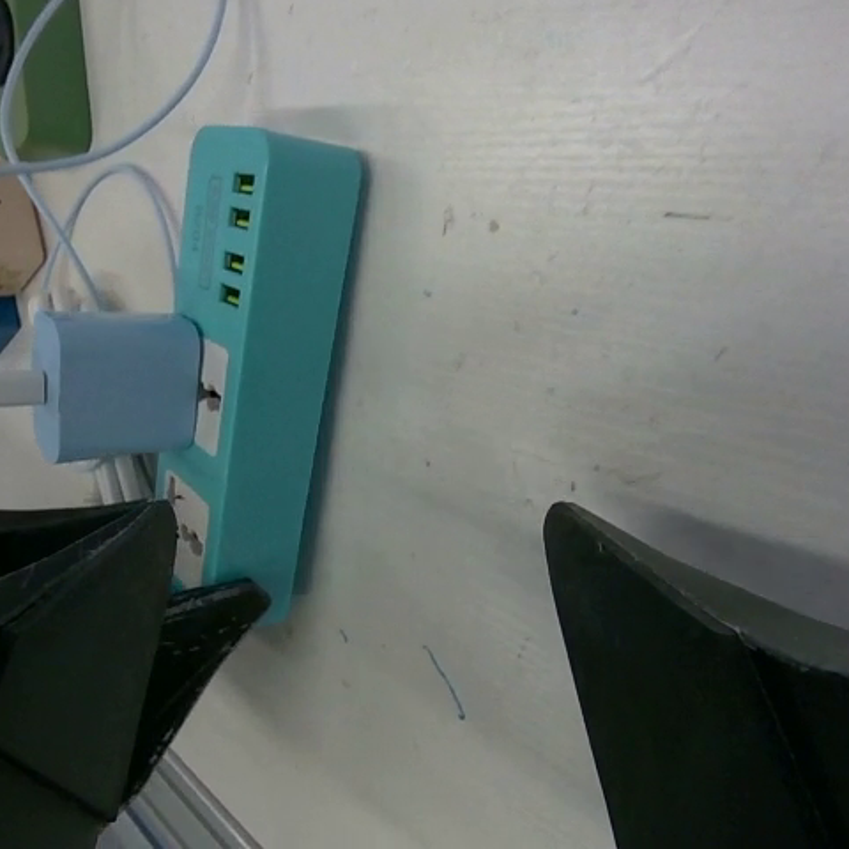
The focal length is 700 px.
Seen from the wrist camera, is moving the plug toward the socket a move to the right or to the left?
right

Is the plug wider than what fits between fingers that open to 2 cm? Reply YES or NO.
YES

